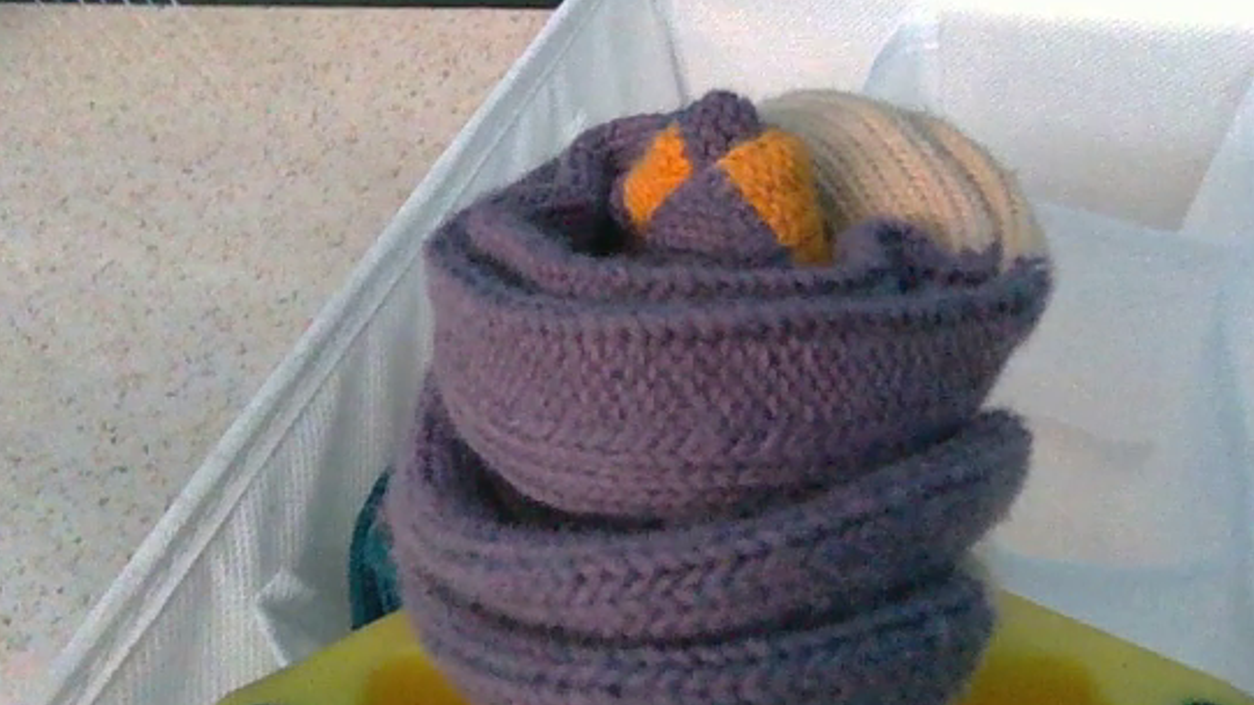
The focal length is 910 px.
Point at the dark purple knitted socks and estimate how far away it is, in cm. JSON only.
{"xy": [712, 497], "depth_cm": 5.3}
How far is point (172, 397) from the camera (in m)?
0.314
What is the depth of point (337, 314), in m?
0.197
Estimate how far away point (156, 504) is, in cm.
28.6
